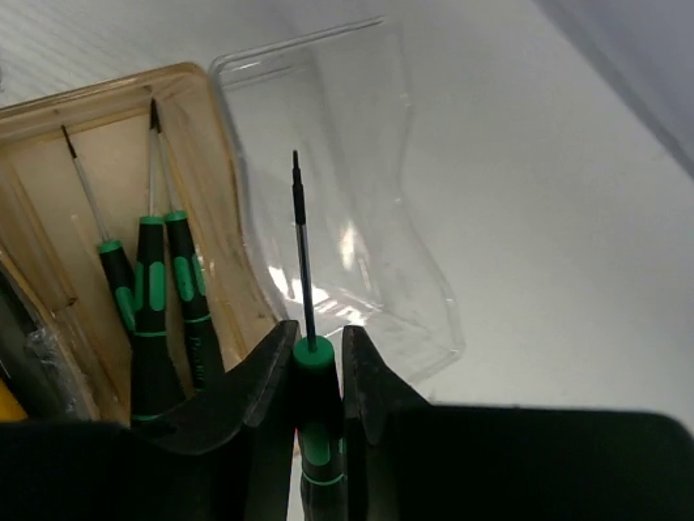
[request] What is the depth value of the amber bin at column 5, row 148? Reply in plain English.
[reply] Close to 7.6 inches.
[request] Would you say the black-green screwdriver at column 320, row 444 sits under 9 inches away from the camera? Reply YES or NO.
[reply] YES
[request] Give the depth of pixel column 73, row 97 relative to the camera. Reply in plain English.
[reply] 7.7 inches.
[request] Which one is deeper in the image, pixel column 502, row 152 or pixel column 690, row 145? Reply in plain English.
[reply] Farther: pixel column 690, row 145
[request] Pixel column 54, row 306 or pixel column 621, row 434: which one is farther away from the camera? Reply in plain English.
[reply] Pixel column 54, row 306 is the more distant one.
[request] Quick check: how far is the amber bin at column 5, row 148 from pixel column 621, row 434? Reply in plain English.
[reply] approx 8.8 inches
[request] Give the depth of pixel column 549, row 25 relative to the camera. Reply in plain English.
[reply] I'd say 12.9 inches.
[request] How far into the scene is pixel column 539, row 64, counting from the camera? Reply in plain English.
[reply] It's about 12.9 inches away.
